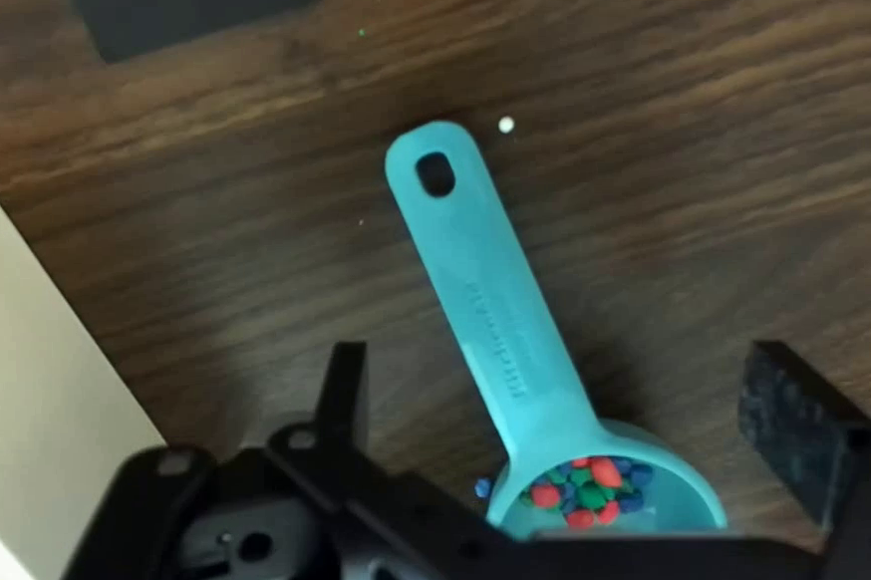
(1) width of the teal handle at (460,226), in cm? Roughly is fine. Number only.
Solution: 2
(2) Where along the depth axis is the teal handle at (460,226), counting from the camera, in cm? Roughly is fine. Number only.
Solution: 17
